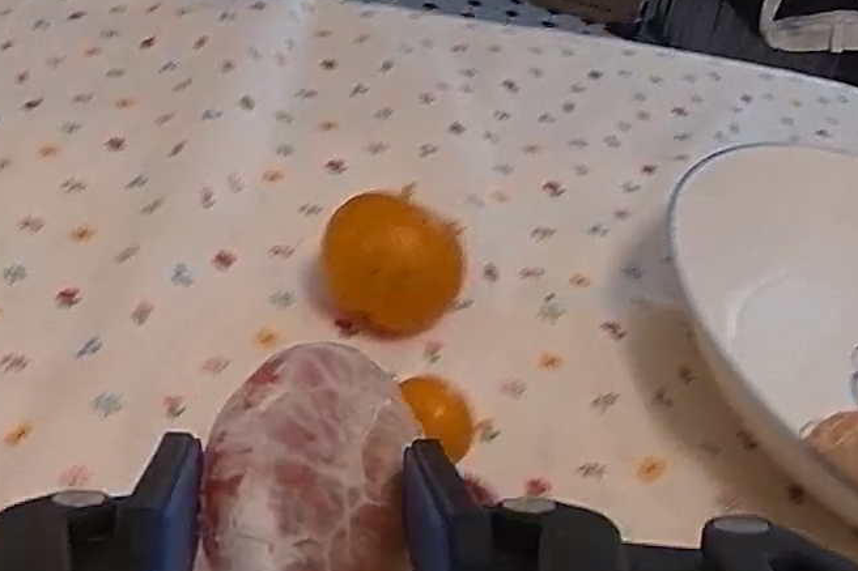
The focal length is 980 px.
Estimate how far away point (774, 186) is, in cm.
34.4
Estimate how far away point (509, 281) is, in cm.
32.5
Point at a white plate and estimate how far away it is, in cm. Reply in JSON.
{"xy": [815, 268], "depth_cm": 33.5}
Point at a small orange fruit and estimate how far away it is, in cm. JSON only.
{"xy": [394, 261], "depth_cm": 28.1}
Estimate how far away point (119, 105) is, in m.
0.388
